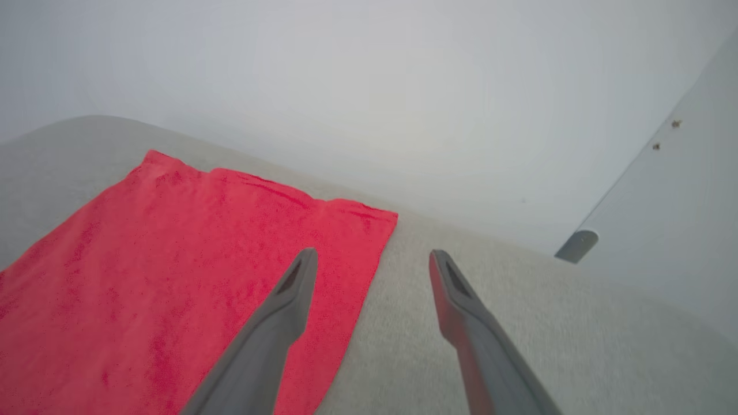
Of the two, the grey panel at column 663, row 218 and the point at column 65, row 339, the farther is the grey panel at column 663, row 218.
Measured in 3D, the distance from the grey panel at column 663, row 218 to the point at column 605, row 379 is 38.5 cm.
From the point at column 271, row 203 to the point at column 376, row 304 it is 17.3 cm.
